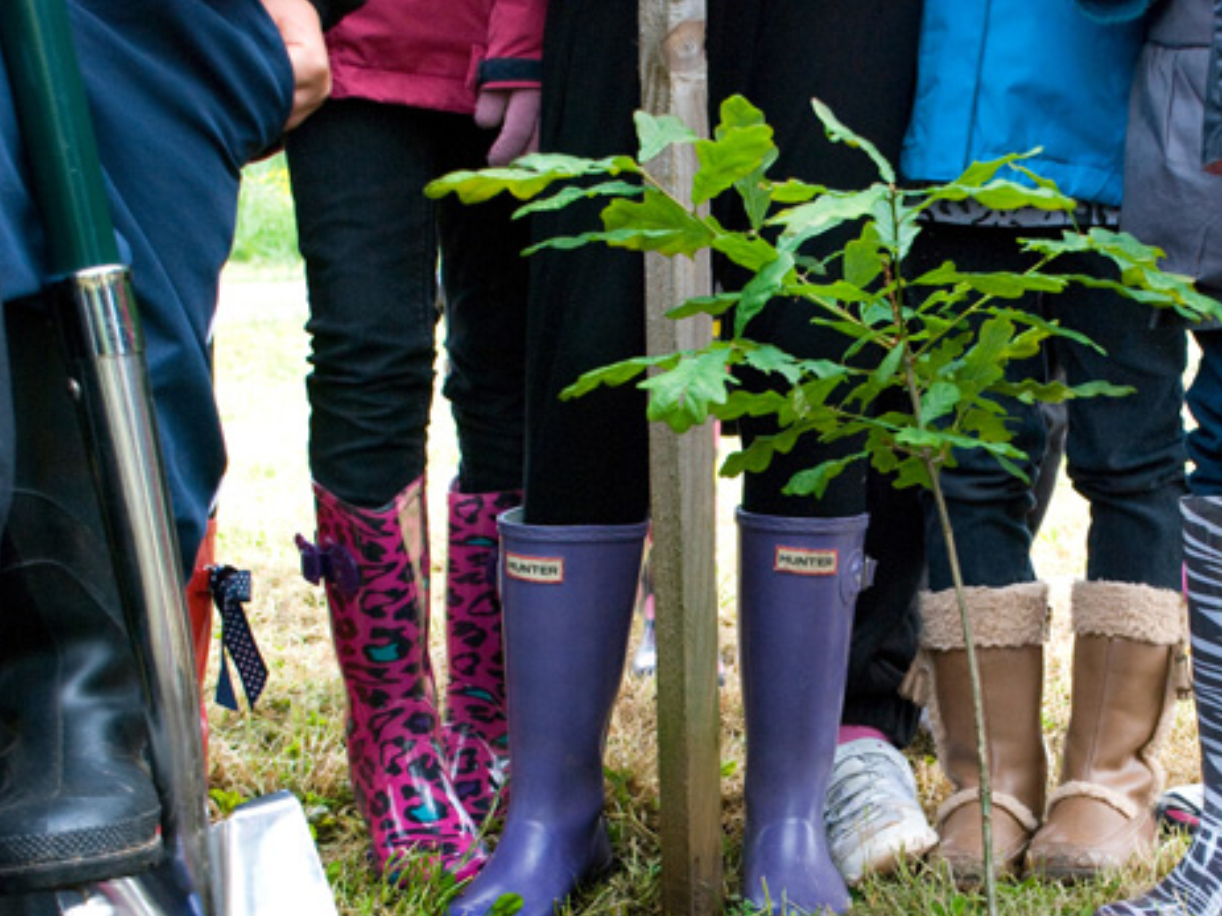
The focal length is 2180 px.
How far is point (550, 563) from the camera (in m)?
1.52
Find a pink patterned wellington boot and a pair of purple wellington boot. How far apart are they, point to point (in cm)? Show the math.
Pink patterned wellington boot: at (386, 677), depth ≈ 163.5 cm
Pair of purple wellington boot: at (584, 692), depth ≈ 155.6 cm
Gap across the image ≈ 16.0 cm
Depth gap = 163.5 - 155.6 = 7.9 cm
Total distance = √(gap across the image² + depth gap²) = √(16.0² + 7.9²) = 17.8 cm
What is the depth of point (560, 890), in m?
1.55
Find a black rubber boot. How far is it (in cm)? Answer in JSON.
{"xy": [59, 658], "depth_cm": 125.2}
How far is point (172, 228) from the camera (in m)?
1.33
